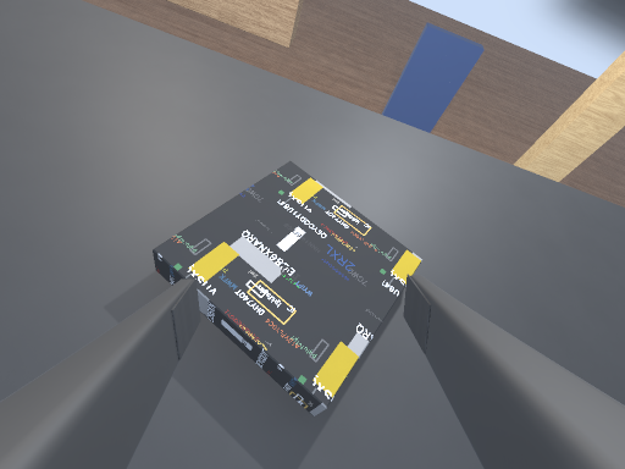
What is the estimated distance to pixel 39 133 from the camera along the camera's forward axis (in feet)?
0.917

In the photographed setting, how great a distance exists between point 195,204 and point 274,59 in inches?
86.39

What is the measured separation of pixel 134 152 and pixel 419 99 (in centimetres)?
175.7

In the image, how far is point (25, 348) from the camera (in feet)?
0.619

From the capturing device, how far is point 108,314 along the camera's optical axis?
0.211 metres

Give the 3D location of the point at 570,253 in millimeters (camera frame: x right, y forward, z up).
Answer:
(295, 383, -22)

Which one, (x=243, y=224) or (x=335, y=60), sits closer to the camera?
(x=243, y=224)

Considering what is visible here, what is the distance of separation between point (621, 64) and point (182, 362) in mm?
1363

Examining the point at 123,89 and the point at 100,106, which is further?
the point at 123,89

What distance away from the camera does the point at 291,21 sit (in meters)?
2.185

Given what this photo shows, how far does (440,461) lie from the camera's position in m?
0.213

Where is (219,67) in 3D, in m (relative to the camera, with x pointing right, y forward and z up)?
(-0.115, 0.412, 0.204)

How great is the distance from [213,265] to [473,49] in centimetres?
178.1

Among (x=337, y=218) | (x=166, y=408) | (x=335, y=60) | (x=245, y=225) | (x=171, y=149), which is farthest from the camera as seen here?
(x=335, y=60)

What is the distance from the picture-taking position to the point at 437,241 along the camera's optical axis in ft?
1.097

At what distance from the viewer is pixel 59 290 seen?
0.212m

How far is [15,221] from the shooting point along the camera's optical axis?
23.0 cm

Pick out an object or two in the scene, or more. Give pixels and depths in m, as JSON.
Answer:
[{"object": "box", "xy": [292, 280], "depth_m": 0.230}]
